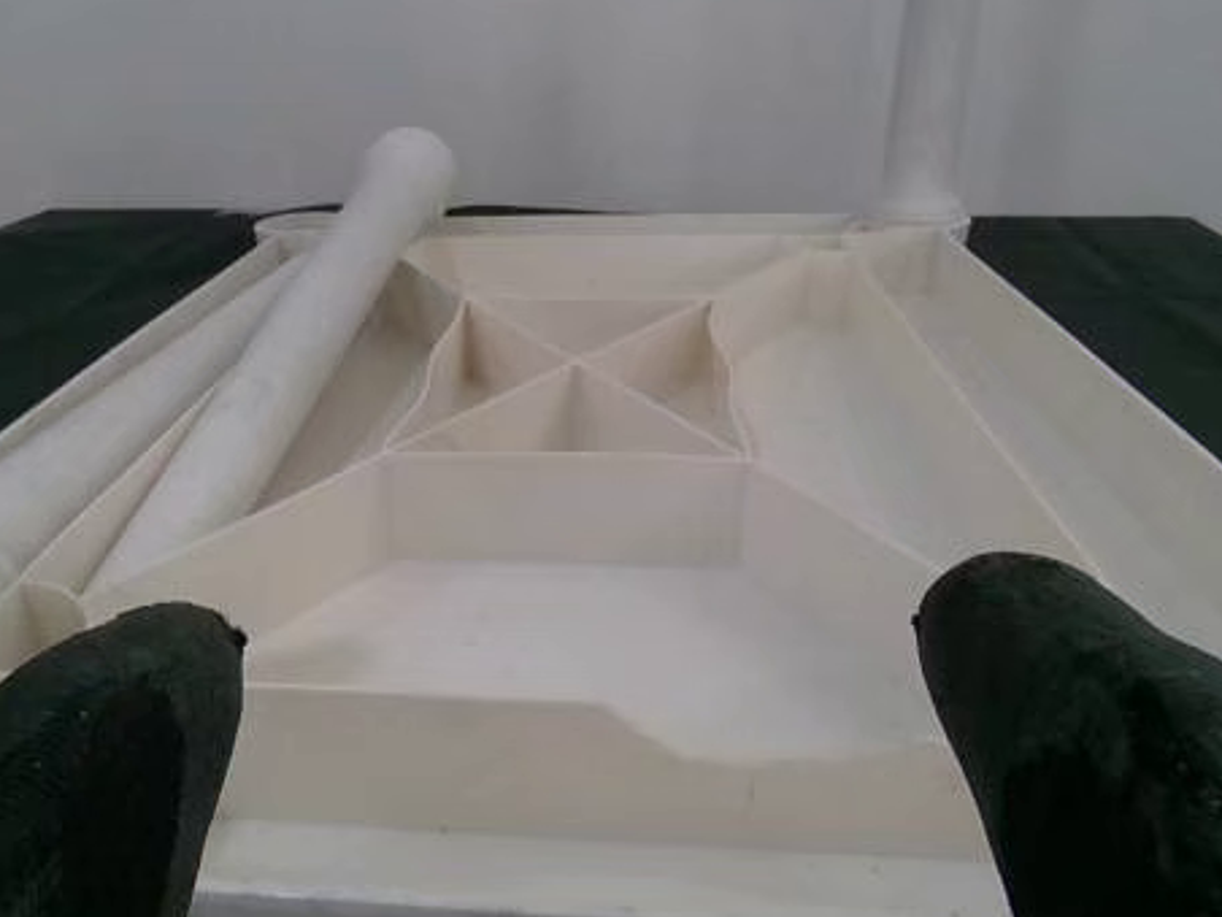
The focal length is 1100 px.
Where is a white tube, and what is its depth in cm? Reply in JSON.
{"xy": [942, 1], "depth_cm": 49.2}
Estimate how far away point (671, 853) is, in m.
0.183
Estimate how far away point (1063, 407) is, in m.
0.333
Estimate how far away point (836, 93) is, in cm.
69.3
